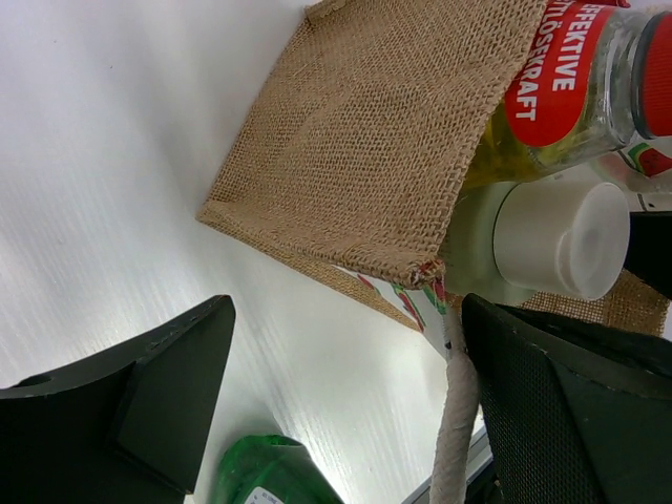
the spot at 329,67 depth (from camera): 7.4 inches
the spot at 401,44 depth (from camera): 6.0 inches
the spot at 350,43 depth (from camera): 7.2 inches
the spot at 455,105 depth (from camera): 4.5 inches
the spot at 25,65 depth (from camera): 6.6 inches
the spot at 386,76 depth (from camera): 5.8 inches
